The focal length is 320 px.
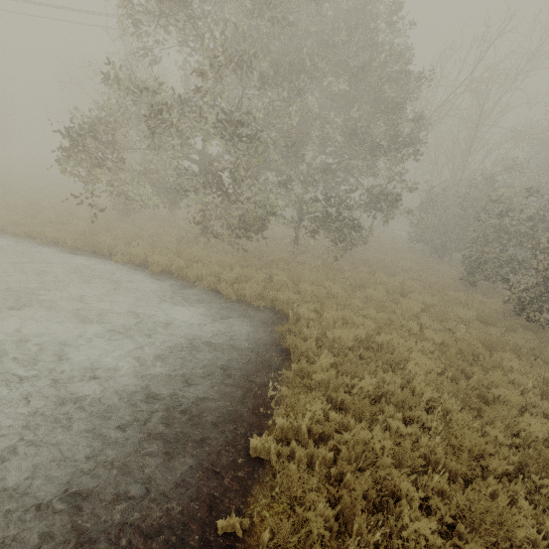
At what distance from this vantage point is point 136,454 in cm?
428

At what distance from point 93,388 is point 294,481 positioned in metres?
3.76

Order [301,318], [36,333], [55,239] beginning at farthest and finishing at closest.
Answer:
1. [55,239]
2. [301,318]
3. [36,333]

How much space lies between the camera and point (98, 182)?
11.3 metres

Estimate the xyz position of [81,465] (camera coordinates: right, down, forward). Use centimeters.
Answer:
(-253, 251, 399)

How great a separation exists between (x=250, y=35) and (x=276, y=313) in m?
9.53

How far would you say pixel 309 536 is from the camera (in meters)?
3.41

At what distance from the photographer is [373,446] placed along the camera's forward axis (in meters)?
4.41

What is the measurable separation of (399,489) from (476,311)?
10250 millimetres

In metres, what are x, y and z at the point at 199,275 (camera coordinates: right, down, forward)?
(-2.72, 0.06, 11.29)

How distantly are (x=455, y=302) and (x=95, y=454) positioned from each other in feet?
42.5

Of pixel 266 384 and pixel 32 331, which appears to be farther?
pixel 32 331

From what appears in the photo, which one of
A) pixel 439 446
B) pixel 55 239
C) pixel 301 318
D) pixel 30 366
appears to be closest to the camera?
pixel 439 446

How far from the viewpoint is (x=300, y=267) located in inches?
547

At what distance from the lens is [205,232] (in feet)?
52.5

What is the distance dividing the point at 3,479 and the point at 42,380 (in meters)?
1.99

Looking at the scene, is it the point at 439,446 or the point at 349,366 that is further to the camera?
the point at 349,366

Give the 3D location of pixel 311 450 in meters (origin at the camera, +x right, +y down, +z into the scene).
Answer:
(0.52, 2.54, 4.53)

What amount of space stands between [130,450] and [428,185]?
25059 millimetres

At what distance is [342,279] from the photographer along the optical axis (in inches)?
536

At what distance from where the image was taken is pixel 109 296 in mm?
9085

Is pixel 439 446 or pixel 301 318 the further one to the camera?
pixel 301 318

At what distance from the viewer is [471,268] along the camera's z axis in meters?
15.6
